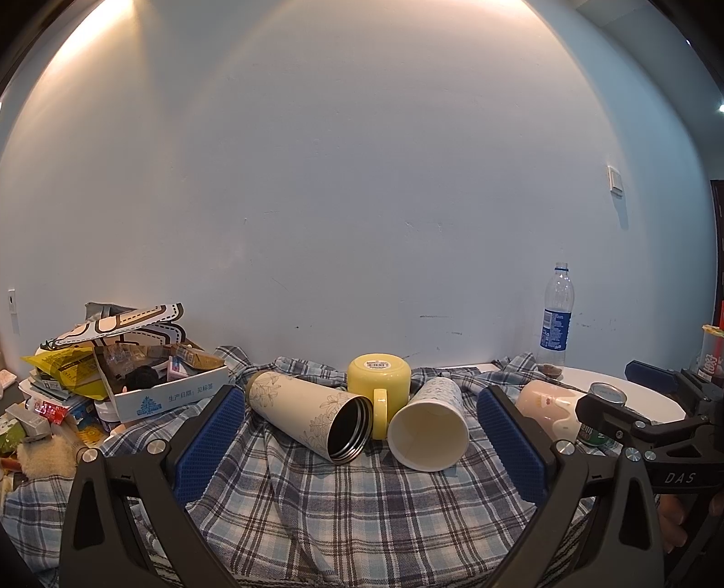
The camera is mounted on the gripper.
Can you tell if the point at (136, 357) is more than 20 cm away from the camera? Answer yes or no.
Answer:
Yes
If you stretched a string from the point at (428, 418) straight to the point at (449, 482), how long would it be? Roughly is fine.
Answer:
8 cm
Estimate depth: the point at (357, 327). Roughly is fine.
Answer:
54 cm
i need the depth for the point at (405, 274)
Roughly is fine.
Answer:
53 cm
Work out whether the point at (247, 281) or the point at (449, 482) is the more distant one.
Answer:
The point at (247, 281)
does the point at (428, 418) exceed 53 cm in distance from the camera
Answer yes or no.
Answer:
No
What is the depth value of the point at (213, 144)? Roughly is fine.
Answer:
45 cm
